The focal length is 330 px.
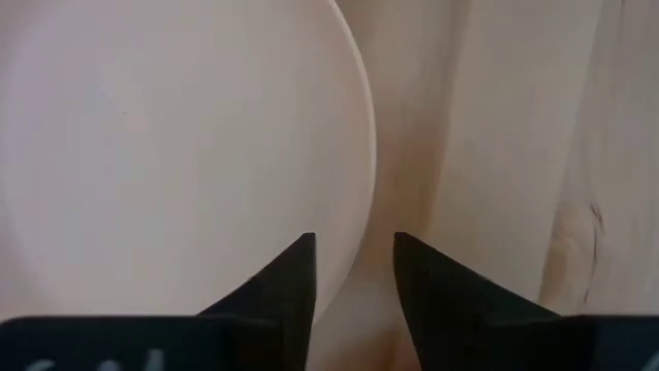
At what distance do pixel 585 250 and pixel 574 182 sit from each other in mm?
24

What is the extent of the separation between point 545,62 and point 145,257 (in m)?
0.160

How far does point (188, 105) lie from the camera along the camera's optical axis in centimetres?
12.0

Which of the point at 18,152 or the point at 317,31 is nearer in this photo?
the point at 317,31

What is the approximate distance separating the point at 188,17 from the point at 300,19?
0.142ft

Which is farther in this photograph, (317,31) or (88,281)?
(88,281)

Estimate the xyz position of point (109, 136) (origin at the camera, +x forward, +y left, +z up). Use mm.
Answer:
(126, 83, 19)

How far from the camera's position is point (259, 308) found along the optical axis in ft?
0.200

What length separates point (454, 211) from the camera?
4.67 inches

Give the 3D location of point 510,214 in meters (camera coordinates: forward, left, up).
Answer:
(0.118, -0.065, -0.010)

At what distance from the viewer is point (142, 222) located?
126 mm

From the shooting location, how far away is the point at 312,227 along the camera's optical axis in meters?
0.113

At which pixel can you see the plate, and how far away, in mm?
(176, 155), 122 mm

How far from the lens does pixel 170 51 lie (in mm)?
121

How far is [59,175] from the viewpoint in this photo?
130 millimetres

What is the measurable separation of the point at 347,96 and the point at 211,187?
0.189 feet

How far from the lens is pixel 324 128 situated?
11.0 centimetres
